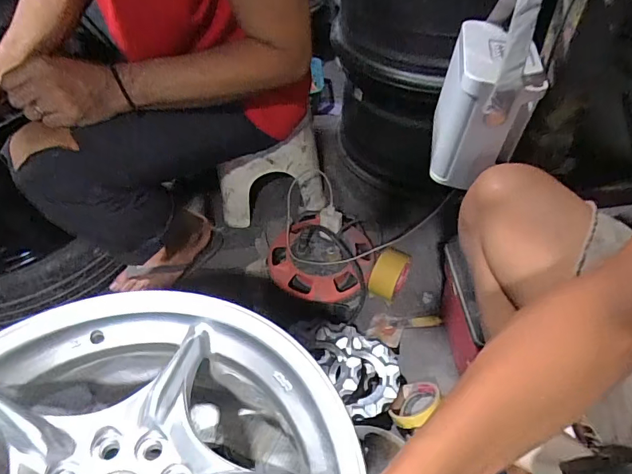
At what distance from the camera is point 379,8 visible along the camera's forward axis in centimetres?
71.1

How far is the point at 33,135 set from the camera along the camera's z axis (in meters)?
0.507

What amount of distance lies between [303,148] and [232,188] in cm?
17.4

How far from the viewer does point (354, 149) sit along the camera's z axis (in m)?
1.066

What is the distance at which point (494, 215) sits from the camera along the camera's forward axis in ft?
1.496

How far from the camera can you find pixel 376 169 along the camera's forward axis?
1042 mm

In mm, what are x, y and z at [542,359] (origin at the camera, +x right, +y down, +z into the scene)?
(158, 86, 301)

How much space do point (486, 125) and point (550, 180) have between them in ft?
0.351

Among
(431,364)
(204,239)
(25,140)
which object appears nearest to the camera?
(25,140)

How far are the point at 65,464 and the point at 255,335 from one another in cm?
20.1

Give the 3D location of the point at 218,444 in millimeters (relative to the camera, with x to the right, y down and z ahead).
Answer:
(-114, 244, 500)

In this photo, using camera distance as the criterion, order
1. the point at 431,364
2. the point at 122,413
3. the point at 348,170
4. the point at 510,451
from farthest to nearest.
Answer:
the point at 348,170 > the point at 431,364 > the point at 122,413 > the point at 510,451

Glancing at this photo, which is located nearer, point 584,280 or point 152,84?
point 584,280

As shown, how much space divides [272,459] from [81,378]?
237 mm

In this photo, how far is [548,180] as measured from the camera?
46.0 centimetres

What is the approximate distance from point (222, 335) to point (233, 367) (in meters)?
0.041

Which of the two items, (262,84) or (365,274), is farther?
(365,274)

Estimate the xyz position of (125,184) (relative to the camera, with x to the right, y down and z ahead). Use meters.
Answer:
(-0.256, -0.071, 0.570)

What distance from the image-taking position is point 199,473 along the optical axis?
0.363 metres

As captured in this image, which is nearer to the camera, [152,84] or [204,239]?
[152,84]

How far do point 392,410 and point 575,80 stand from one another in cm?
53.2

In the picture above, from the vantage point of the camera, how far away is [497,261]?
1.516 ft

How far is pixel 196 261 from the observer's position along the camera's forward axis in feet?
2.953
